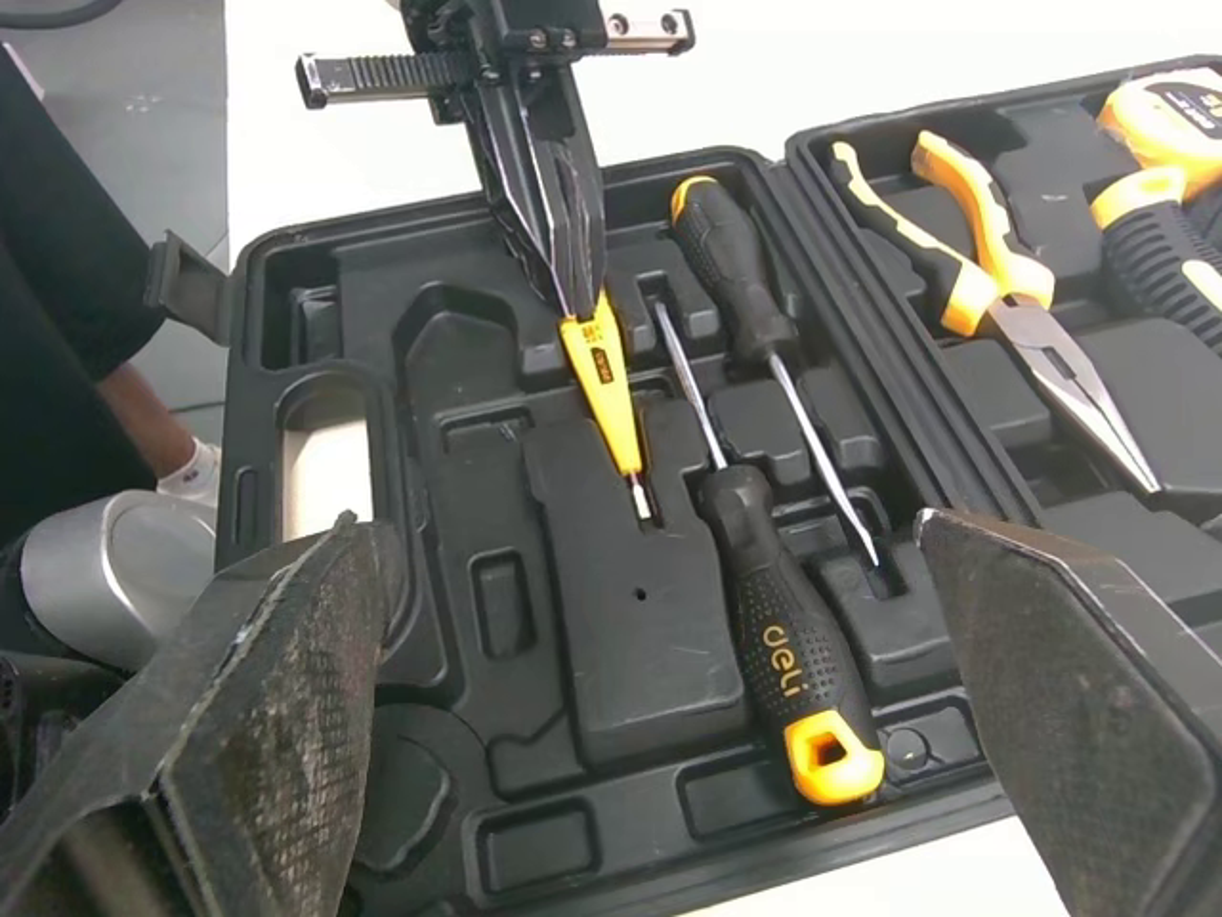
Quick question, how long is the handle at pixel 799,669 in centimeters? Roughly is fine. ~9 cm
Tell me if the handle at pixel 799,669 would slide into a 1 cm opening without touching the sides. Write 1 for yes and 0 for no. 0
